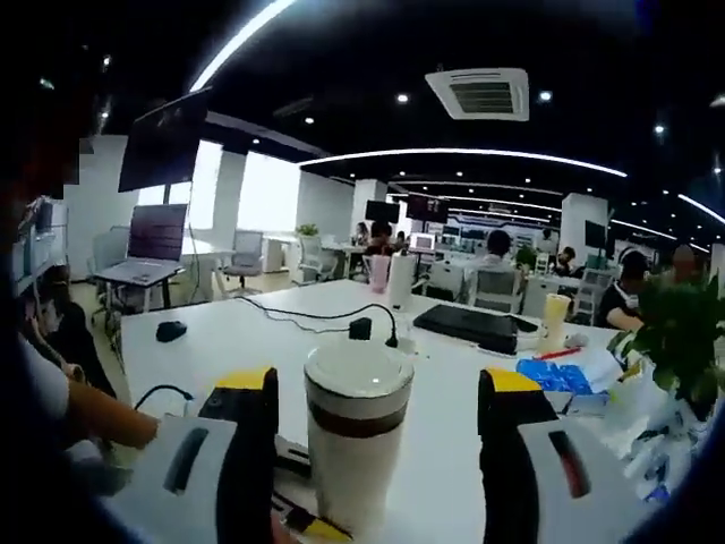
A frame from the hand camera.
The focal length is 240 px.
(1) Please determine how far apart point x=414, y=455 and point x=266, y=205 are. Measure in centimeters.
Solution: Best guess: 546.9 cm.
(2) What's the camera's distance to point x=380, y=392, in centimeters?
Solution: Roughly 10.0 cm.
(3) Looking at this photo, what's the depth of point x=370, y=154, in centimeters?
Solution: Point x=370, y=154 sits about 443.1 cm away.
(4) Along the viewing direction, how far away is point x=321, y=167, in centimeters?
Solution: 577.0 cm, roughly.
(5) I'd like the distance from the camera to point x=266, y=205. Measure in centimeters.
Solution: Depth: 486.7 cm.
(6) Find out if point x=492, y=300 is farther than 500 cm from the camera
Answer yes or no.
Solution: no
